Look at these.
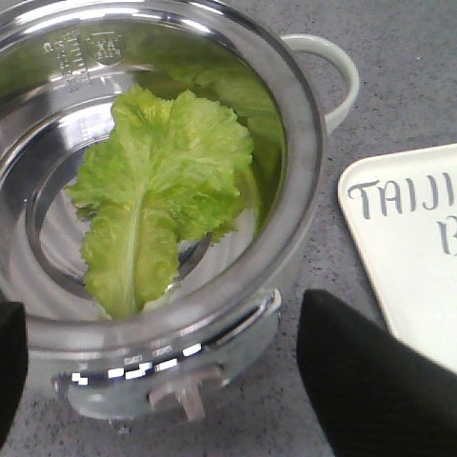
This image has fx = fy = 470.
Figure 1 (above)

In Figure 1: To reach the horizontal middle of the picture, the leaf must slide right.
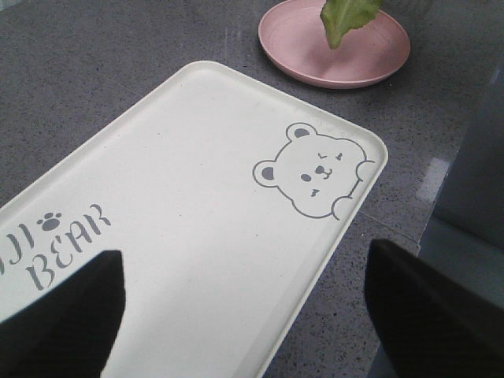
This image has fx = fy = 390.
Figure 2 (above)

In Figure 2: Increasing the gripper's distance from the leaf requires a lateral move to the left.
